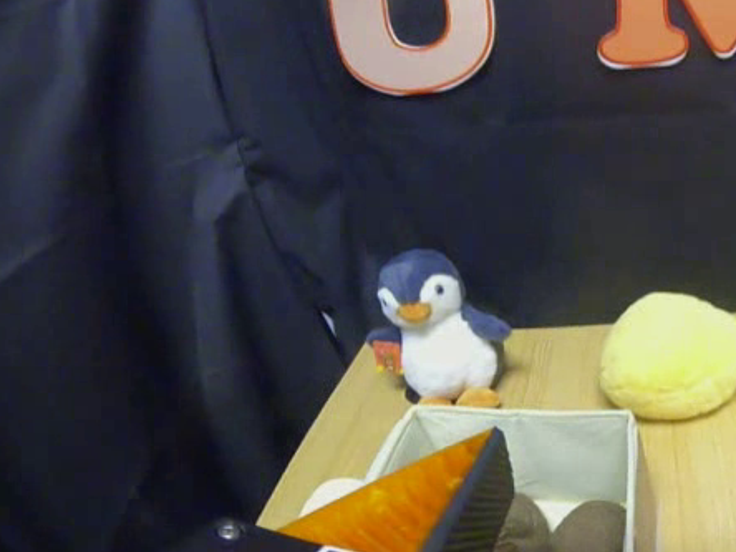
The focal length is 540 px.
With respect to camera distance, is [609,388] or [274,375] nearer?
[609,388]

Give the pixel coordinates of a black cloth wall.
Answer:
(68, 145)

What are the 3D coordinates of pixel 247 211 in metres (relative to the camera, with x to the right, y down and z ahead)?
(-0.241, -0.128, 1.035)

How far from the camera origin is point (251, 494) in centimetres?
105.1

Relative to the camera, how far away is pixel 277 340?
110.1 centimetres

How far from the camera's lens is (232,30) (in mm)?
929

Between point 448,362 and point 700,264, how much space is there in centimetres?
40.4

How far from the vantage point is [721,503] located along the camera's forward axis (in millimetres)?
383

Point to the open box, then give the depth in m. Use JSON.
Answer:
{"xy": [632, 526], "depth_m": 0.272}

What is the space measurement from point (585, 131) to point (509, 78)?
137mm

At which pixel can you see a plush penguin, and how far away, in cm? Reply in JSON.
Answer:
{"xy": [436, 329], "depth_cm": 61.9}

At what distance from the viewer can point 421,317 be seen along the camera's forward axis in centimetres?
59.8

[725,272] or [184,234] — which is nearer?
[725,272]

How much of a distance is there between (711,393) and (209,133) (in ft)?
3.091

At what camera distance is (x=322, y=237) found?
3.423 ft

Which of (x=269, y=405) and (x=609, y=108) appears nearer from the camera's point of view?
(x=609, y=108)

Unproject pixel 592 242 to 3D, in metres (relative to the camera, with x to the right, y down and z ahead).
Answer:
(0.327, -0.055, 0.743)

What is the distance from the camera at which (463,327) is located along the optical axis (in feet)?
2.037

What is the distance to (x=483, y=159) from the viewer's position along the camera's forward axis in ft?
2.532

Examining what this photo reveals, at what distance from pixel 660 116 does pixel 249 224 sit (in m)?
0.760

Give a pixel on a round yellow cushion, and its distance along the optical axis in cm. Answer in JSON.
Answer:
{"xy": [673, 357], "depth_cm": 45.7}
